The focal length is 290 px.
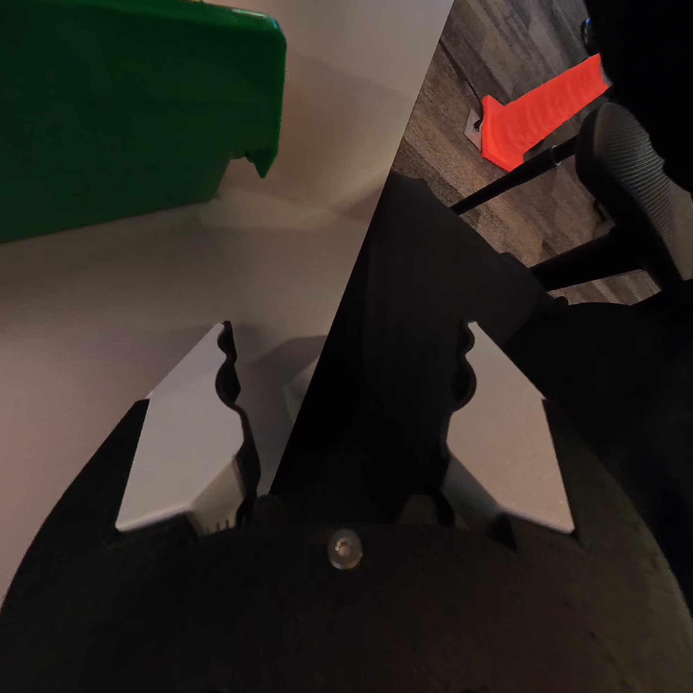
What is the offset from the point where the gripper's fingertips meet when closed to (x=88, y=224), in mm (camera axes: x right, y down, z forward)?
(-114, -38, -24)

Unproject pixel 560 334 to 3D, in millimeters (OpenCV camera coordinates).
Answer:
(176, -10, 239)

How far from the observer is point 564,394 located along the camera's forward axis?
0.20 m

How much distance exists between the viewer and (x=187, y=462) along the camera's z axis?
0.220ft

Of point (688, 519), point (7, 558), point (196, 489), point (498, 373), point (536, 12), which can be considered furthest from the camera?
point (536, 12)

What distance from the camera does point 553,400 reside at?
0.20 m

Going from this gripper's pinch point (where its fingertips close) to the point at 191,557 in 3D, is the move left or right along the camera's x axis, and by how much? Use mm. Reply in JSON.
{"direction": "left", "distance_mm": 26}

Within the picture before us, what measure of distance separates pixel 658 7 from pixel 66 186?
10.56 inches

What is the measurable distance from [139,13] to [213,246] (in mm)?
98

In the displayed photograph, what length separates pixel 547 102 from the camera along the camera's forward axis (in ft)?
3.95

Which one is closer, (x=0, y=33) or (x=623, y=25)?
(x=0, y=33)

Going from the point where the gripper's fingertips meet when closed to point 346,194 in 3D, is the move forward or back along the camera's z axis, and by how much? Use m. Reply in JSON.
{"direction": "forward", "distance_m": 0.047}

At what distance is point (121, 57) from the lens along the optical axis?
7.0cm

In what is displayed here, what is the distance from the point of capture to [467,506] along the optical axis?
0.07 metres

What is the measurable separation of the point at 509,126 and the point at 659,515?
1.71 meters

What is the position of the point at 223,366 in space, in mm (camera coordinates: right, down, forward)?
(-41, 7, 98)

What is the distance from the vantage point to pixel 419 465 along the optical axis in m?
0.22

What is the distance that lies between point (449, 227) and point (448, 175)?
1.21m

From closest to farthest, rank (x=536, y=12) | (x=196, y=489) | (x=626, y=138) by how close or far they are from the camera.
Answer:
(x=196, y=489) < (x=626, y=138) < (x=536, y=12)

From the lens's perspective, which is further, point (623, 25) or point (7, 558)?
point (623, 25)

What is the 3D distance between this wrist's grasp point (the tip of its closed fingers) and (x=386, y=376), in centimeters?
8.0

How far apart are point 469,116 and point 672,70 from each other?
1567 mm

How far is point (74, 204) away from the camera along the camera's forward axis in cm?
11.1

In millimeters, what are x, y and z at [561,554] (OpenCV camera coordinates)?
(38, 37, 52)

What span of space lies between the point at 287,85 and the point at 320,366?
0.18m

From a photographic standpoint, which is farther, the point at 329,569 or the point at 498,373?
the point at 498,373

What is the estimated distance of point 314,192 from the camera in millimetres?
187
